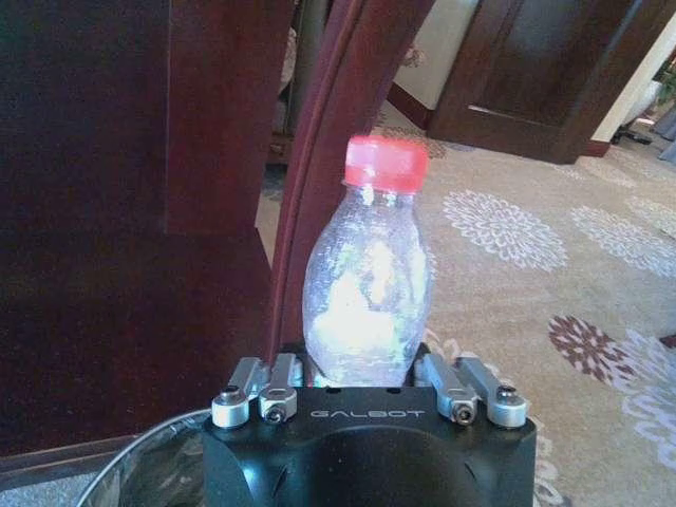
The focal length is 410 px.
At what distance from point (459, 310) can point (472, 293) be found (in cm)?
9.1

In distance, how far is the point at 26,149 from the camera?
645 millimetres

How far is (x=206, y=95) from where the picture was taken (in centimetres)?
68.7

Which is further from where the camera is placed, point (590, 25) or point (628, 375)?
point (590, 25)

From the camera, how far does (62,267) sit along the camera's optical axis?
687mm

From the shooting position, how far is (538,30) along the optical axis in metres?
1.67

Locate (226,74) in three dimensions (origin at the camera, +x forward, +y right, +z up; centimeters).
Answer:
(67.6, -17.6, 30.0)

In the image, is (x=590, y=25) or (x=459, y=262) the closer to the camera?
(x=459, y=262)

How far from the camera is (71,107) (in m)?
0.63

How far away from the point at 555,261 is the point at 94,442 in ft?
4.22

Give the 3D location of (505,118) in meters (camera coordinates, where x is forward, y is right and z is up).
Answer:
(1.879, 0.785, 0.631)

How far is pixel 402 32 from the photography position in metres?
0.33

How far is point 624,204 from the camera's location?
73.70 inches

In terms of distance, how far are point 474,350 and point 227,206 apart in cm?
60.0

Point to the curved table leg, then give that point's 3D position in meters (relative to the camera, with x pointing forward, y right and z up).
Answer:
[338, 148], at (0.414, 0.005, 0.108)

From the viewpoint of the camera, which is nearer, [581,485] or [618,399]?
[581,485]

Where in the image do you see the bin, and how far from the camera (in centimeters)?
(132, 465), 33.0 centimeters

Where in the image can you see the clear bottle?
(370, 286)

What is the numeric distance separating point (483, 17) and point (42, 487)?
1913 millimetres

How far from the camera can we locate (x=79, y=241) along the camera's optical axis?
0.74m
